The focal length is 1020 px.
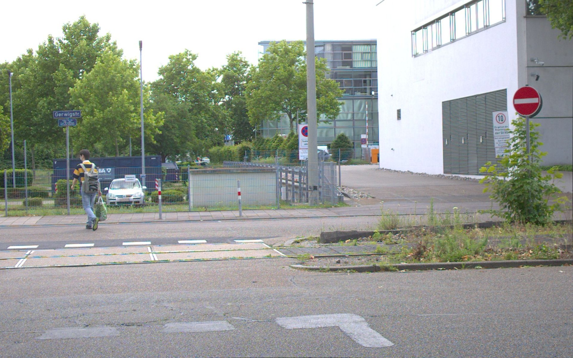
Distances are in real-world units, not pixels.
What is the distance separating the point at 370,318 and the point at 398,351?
4.81 ft

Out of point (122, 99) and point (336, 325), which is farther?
point (122, 99)

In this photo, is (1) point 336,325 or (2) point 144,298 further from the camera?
(2) point 144,298

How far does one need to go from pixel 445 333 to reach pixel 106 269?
712cm

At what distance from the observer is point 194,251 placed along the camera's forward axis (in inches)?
662

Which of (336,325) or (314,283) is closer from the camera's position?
(336,325)

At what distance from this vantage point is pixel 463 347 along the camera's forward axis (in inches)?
314

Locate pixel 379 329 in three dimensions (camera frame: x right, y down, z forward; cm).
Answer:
(81, 131, 874)

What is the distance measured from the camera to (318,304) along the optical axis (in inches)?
403

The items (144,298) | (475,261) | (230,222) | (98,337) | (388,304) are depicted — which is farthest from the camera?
(230,222)

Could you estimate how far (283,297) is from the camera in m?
10.8

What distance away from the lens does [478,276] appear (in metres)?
12.6

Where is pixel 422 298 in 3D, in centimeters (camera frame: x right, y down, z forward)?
(144, 127, 1066)

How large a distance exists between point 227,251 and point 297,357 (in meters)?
9.17

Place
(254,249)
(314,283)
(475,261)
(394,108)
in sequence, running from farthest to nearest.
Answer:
(394,108), (254,249), (475,261), (314,283)

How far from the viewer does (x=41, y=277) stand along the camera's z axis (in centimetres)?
1363

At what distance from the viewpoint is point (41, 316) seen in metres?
9.81

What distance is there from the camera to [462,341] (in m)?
8.12

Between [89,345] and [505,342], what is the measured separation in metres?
3.33

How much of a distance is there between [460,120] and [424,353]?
38.9 meters

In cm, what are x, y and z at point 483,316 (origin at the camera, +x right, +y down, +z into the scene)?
(183, 129, 943)

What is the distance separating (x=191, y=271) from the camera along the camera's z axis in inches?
547

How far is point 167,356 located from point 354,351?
1.43 metres
